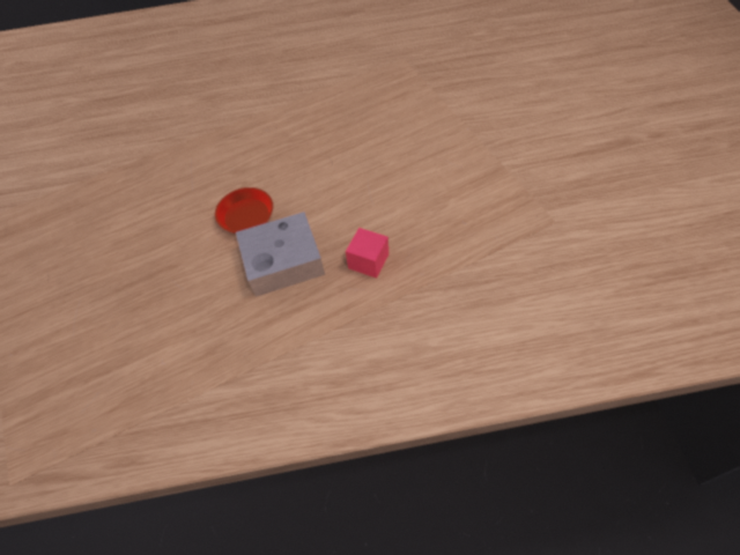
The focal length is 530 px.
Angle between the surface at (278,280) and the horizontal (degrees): 90
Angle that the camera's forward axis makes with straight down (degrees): 33
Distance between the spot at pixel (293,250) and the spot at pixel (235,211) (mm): 130
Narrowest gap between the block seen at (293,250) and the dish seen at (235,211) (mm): 11
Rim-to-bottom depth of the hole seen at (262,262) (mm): 15
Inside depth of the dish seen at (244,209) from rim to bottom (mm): 13
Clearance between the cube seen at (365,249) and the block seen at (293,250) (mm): 28
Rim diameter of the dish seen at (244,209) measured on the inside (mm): 69
